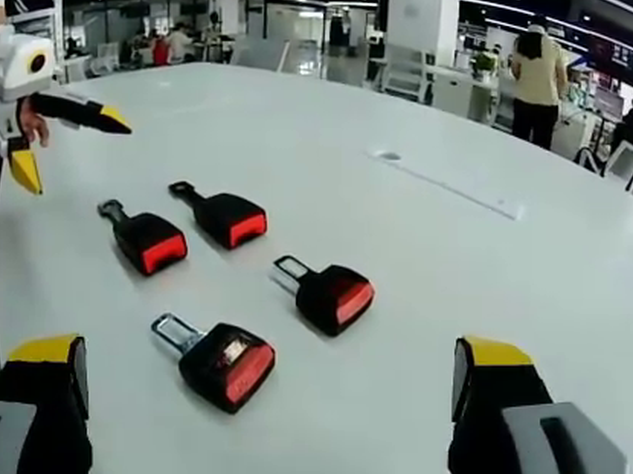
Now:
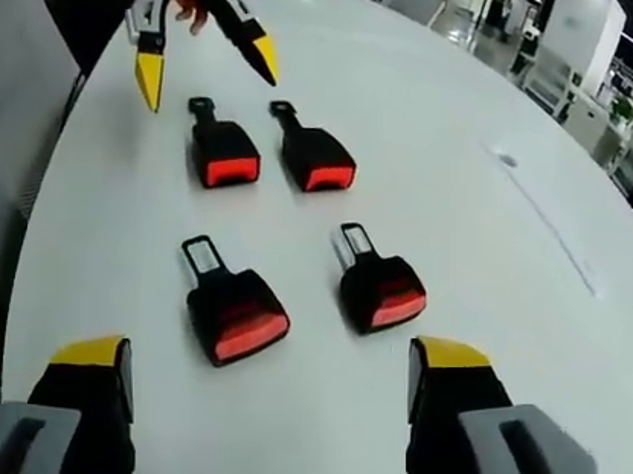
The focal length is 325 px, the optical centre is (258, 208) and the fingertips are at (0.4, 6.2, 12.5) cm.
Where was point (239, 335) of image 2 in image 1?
[238, 377]
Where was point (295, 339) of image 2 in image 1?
[282, 363]
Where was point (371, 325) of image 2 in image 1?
[338, 324]
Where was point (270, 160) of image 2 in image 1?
[190, 233]
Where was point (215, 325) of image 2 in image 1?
[216, 376]
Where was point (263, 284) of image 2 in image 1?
[237, 329]
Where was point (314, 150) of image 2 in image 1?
[225, 211]
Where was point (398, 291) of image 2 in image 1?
[346, 288]
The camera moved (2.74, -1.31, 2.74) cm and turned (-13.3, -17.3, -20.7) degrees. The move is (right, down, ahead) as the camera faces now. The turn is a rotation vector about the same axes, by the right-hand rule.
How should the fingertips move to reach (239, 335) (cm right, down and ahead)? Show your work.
Same point in image 1: (238, 377)
Lens distortion: too large to triangulate
Depth by eye ≈ 17.1 cm
Right of the camera ≈ -1.0 cm
Down from the camera ≈ 7.1 cm
From the fingertips = (right, down, depth) − fingertips = (-1.0, 7.1, 17.1) − (0.4, 6.2, 12.5) = (-1.4, 0.9, 4.6) cm
Would the fingertips close on that exact spot? no
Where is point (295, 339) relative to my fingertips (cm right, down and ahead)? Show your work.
Same point in image 1: (282, 363)
Lens distortion: too large to triangulate
Depth by eye ≈ 19.7 cm
Right of the camera ≈ 2.4 cm
Down from the camera ≈ 8.5 cm
From the fingertips = (right, down, depth) − fingertips = (2.4, 8.5, 19.7) − (0.4, 6.2, 12.5) = (2.0, 2.3, 7.2) cm
Would the fingertips close on that exact spot? no
